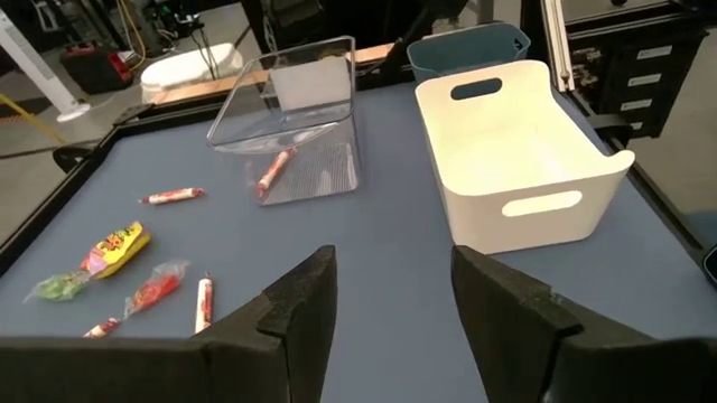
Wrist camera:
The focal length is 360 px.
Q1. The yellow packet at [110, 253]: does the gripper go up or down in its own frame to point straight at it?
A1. It's down.

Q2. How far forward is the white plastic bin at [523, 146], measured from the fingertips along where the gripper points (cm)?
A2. Approximately 30.8 centimeters.

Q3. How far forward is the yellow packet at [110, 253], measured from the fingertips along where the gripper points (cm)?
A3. Approximately 26.3 centimeters.

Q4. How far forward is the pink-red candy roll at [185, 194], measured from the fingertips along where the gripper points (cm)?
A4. Approximately 35.4 centimeters.

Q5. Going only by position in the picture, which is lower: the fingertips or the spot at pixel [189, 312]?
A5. The spot at pixel [189, 312] is lower in the picture.

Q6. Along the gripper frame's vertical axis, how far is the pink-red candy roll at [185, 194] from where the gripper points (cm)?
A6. Shift 9.3 centimeters down.

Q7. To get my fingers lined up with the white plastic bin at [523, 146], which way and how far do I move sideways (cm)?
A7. 17.1 centimeters to the right.

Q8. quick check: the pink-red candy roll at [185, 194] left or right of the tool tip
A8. Left, as far as I can tell.

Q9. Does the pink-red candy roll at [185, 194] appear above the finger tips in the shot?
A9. Yes.

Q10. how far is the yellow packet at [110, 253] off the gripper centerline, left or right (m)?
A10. My estimate is 0.293 meters to the left.

